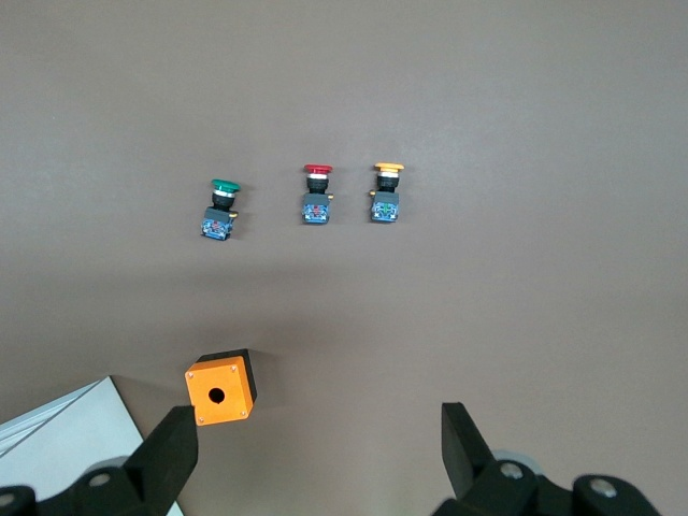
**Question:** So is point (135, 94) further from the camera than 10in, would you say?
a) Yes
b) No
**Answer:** a) Yes

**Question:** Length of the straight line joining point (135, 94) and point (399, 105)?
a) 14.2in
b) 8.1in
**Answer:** a) 14.2in

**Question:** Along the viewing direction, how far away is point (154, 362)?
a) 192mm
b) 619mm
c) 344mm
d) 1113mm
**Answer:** b) 619mm

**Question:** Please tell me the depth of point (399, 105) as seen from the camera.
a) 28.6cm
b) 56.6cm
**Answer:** b) 56.6cm

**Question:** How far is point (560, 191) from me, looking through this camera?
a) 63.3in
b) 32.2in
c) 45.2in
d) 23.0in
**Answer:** d) 23.0in

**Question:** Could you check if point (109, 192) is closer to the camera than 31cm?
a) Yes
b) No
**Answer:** b) No

